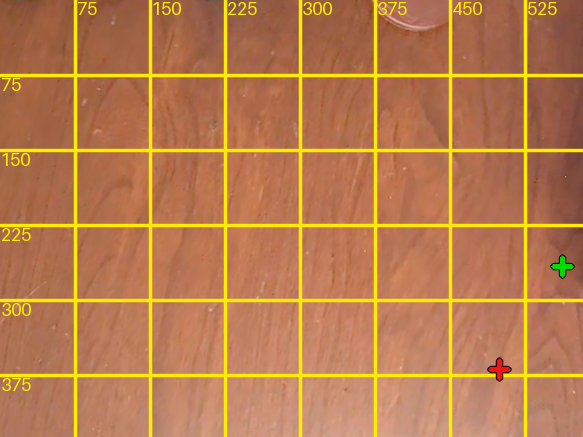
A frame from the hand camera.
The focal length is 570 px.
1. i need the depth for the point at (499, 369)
About 30.5 centimetres
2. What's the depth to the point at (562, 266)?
About 30.5 centimetres
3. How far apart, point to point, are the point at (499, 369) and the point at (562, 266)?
About 6.4 centimetres
